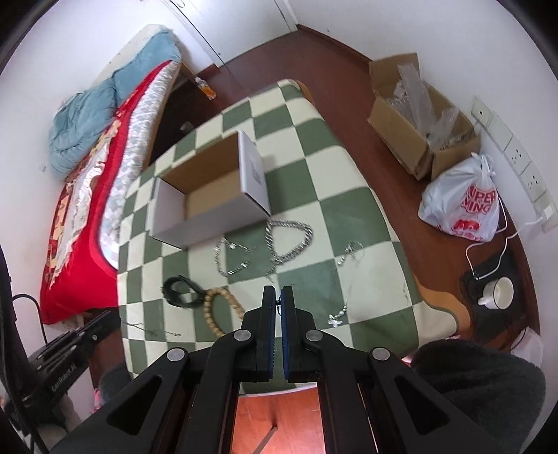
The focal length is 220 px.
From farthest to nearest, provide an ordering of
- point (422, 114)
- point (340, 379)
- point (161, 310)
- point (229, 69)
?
point (229, 69)
point (422, 114)
point (161, 310)
point (340, 379)

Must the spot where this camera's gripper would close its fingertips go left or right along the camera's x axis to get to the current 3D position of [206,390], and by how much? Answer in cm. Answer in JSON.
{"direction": "left", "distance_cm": 2.2}

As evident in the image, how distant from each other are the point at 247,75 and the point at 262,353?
6.103 feet

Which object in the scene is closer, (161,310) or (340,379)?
(340,379)

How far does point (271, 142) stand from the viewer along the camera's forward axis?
13.87 inches

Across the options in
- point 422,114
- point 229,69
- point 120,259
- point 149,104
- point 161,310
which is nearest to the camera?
point 161,310

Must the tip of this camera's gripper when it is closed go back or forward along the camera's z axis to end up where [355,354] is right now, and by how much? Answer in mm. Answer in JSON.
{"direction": "back", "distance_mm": 59}

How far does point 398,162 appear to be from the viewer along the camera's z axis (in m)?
0.701

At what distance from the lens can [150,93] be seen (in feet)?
2.954

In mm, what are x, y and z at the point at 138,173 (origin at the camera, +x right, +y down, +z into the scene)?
(-516, -241, 658)

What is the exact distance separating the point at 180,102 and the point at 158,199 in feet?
6.606

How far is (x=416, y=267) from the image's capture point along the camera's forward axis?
0.575 metres

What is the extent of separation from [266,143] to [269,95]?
0.157 meters

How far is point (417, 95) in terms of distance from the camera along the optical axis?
0.535 meters

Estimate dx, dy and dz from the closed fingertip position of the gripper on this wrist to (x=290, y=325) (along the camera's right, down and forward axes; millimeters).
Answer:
(5, 1, -42)

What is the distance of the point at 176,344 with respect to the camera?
306 mm

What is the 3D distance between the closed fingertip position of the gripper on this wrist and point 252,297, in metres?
0.159

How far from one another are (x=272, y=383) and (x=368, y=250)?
0.681 feet

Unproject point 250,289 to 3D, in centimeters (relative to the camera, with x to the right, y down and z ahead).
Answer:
(-3.6, 7.0, 28.3)

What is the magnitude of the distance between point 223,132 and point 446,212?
0.638m

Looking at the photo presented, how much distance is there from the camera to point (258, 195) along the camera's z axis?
27.8cm

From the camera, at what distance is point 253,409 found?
2.036ft

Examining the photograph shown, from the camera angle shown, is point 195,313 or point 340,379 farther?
point 195,313

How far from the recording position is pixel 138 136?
2.388 ft

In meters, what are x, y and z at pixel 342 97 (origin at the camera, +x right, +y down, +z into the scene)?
(0.339, -0.723, 0.908)

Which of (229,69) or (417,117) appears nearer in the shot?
(417,117)

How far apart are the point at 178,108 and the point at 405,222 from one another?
82.13 inches
